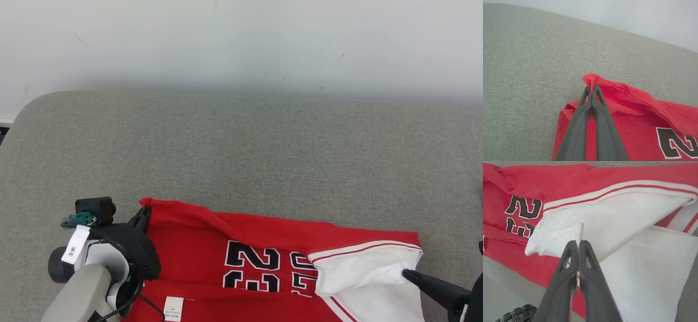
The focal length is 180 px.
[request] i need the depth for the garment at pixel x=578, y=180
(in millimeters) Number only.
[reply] 209
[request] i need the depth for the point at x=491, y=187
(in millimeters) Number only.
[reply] 332
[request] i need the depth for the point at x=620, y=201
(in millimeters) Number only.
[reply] 163
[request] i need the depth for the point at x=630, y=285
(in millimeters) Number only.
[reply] 165
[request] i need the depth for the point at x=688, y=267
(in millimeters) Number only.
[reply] 157
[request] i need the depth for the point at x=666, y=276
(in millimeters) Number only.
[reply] 158
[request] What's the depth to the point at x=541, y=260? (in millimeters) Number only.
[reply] 252
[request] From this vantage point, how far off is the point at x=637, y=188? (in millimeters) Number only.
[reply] 157
